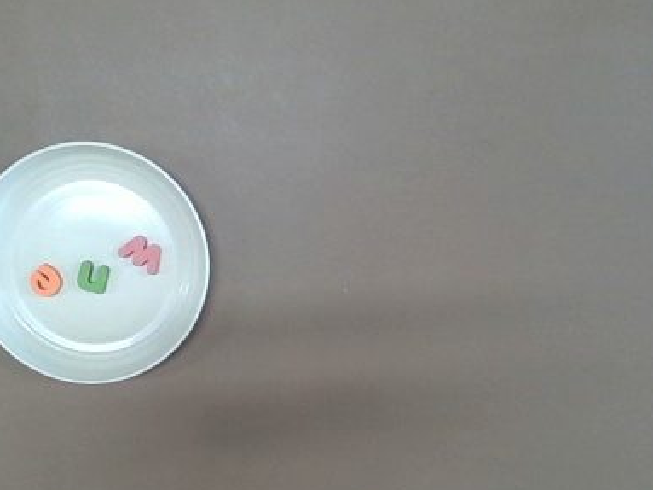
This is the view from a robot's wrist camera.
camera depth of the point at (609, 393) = 59cm
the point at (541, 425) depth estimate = 59cm
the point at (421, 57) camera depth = 56cm
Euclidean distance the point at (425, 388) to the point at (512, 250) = 14cm
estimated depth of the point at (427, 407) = 58cm
